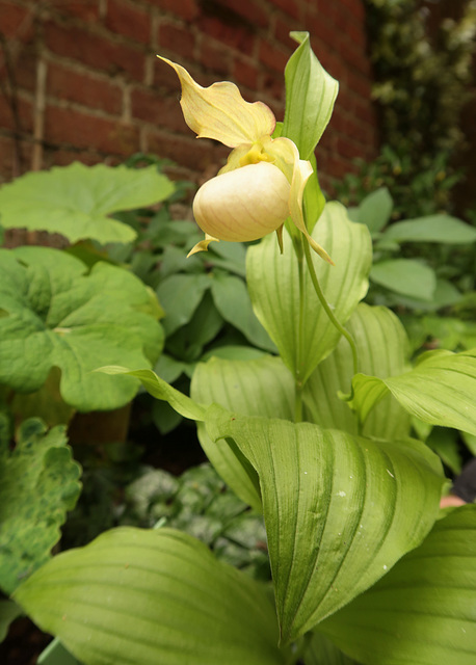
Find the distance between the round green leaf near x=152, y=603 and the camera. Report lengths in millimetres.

~286 mm

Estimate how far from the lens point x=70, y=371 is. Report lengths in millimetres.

~381 mm

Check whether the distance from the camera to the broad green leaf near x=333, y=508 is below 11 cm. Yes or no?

no

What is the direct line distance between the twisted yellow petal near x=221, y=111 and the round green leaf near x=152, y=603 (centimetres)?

~26.2 cm

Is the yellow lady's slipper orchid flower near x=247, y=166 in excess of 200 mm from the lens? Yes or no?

yes

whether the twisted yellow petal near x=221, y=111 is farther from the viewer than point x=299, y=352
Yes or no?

no

